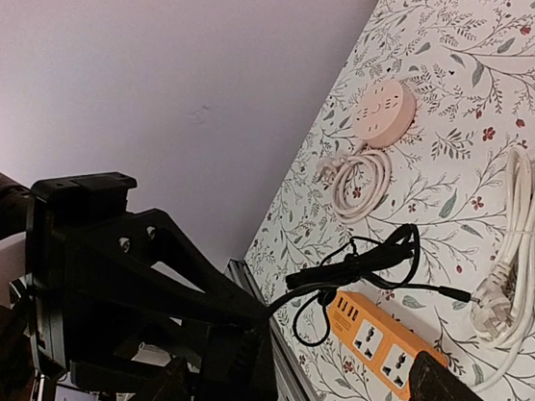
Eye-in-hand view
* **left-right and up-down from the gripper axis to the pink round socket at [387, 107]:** right 0.125m; up 0.030m
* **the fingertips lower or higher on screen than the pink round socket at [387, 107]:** lower
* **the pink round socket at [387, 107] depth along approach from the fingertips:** 0.376m
